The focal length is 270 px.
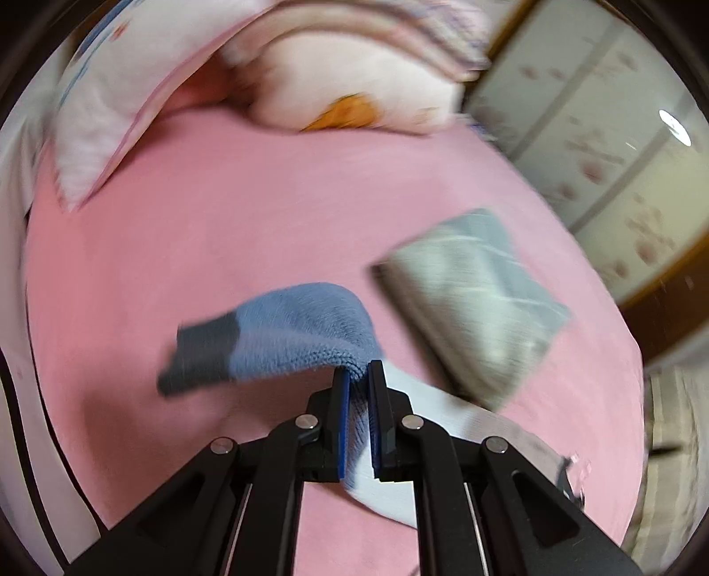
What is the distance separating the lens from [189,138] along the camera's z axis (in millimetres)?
331

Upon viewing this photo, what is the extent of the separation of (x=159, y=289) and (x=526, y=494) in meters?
0.29

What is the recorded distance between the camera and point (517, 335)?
0.25 metres

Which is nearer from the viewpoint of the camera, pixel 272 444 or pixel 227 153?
pixel 272 444

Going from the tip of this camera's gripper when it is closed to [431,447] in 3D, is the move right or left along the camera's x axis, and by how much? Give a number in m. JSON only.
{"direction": "right", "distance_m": 0.021}

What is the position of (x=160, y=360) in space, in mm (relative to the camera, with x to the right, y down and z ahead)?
(-166, 52, 189)

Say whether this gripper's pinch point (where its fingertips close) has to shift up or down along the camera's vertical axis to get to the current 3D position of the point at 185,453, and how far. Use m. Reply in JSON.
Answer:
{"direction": "down", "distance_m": 0.086}

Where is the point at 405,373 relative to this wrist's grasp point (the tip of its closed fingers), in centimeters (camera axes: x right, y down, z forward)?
(5.6, 4.1, 14.6)

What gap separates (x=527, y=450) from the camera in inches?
10.80

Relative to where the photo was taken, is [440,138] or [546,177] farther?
[546,177]

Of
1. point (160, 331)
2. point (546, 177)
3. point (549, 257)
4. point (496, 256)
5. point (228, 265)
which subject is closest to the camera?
point (160, 331)

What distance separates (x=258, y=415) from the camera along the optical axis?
0.20 metres

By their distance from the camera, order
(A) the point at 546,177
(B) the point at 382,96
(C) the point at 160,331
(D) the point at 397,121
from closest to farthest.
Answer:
(C) the point at 160,331, (B) the point at 382,96, (D) the point at 397,121, (A) the point at 546,177

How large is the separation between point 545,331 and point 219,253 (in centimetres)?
38.0

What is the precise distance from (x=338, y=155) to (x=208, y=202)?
0.894 feet

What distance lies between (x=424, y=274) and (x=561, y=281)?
2.163 ft

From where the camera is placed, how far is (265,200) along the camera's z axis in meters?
0.33

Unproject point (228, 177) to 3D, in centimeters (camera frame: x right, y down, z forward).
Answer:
(-17.2, -17.2, 32.4)

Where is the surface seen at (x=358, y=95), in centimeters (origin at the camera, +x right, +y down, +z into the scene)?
(1.2, -40.1, 42.1)

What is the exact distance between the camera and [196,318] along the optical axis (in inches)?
8.75

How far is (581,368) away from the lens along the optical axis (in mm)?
456

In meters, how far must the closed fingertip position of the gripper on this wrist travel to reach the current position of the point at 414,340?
0.20

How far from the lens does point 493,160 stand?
1.02 m

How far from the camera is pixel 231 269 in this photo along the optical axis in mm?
263

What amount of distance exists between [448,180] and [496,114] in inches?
65.18

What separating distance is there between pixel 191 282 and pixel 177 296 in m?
0.02

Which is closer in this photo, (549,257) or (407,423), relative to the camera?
(407,423)
